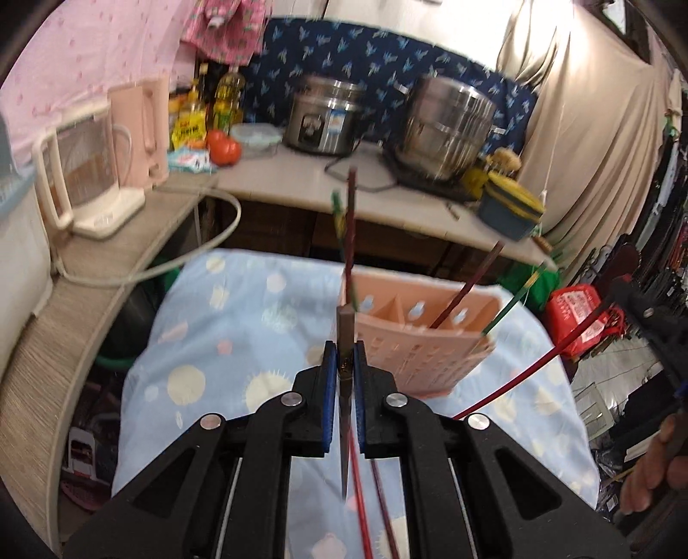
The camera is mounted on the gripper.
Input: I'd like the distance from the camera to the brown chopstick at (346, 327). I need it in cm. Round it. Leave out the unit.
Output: 11
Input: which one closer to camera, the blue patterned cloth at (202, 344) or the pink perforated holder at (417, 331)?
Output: pink perforated holder
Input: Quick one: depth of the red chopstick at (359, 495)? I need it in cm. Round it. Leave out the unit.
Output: 21
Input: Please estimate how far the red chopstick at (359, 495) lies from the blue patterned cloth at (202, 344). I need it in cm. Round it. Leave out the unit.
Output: 26
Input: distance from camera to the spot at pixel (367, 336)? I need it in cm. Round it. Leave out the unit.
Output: 23
